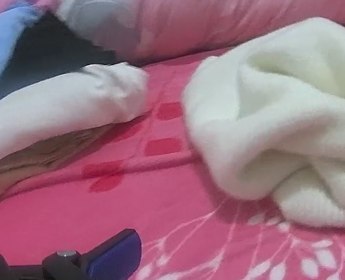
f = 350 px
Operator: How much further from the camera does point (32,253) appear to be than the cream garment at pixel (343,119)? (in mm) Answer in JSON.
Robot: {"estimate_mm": 61}
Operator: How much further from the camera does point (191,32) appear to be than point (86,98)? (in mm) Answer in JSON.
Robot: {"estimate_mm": 176}
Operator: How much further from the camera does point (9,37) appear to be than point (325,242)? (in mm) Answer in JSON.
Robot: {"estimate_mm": 223}
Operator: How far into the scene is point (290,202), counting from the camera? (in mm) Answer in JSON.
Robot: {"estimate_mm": 248}
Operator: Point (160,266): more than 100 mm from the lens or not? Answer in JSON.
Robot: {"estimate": true}
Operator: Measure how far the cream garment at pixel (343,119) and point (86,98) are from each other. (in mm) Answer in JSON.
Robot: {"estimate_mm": 282}
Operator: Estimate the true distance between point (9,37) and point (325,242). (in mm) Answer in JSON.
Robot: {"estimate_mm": 466}
